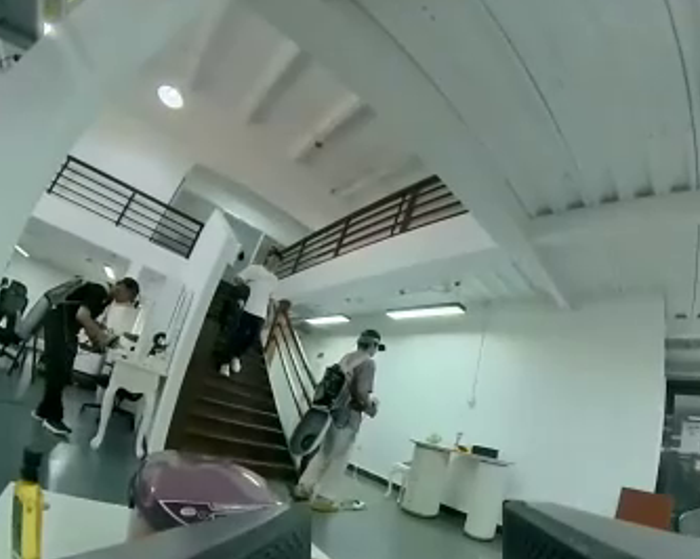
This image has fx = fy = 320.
Query: Looking at this photo, what's the depth of pixel x=528, y=152?
Result: 180 cm
Query: Give the depth of pixel x=272, y=333 relative to the camera.
Result: 515 cm
Query: Along the viewing direction, how far away is pixel x=673, y=305?
Result: 226 cm
